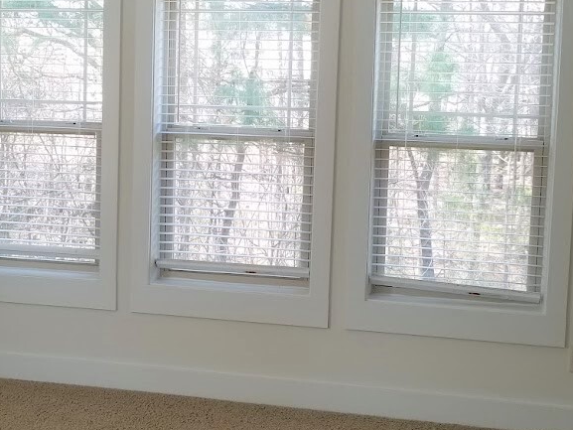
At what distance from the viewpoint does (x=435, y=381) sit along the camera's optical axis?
3862 millimetres

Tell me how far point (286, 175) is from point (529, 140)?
3.35ft

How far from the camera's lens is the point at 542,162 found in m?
3.75

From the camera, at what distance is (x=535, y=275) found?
3.79m

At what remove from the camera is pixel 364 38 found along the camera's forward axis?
373cm

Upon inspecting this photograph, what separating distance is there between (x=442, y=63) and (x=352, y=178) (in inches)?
23.7

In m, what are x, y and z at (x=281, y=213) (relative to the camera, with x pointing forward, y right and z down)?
(3.94, -0.02, -0.01)

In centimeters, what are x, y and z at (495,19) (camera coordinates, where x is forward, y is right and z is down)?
(369, 84, -80)

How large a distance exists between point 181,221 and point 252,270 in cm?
39

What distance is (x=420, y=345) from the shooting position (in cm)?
386

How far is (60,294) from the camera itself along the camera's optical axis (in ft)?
13.3

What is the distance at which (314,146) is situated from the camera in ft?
12.6

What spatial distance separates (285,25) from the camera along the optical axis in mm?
3826

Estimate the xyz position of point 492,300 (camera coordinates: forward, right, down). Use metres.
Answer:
(3.85, 0.87, 0.36)

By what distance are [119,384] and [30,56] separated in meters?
1.57

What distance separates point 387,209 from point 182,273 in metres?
0.99

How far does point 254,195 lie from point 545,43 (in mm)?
1357

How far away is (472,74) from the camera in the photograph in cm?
372
